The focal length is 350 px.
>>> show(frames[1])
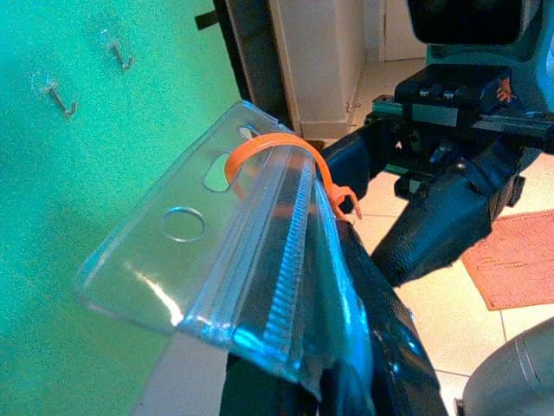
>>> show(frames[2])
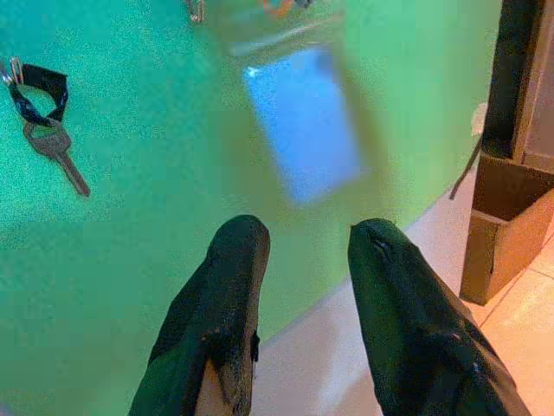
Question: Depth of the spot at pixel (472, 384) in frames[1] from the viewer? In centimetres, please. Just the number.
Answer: 47.7

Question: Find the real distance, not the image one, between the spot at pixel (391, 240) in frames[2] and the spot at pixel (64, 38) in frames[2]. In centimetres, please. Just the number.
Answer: 16.2

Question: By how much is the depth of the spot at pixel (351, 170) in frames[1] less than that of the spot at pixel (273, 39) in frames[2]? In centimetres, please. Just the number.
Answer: 5.4

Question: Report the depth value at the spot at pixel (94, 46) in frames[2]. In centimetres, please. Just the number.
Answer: 16.2

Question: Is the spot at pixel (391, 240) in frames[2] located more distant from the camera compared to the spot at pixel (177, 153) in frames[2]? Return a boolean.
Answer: false

